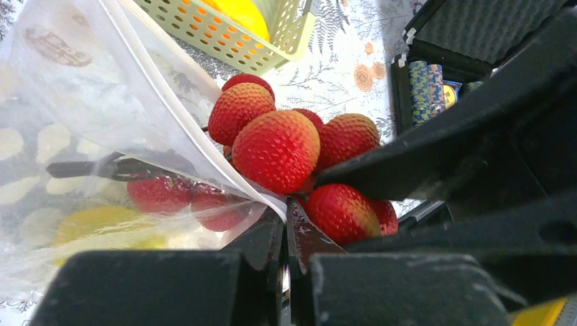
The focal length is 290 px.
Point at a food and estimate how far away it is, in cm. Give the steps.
Position in the image: (277, 142)
Edges: (258, 183), (298, 112)
Size in the image = √((298 − 258)² + (183 − 112)²) = 81 px
Real size ≈ 3.6 cm
Distance = focal length × real size / size in the image = 290 × 3.6 / 81 = 12.9 cm
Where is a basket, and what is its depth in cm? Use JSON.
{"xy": [185, 17], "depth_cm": 27.0}
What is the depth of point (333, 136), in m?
0.152
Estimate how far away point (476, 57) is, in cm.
57.4
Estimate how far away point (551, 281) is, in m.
0.104
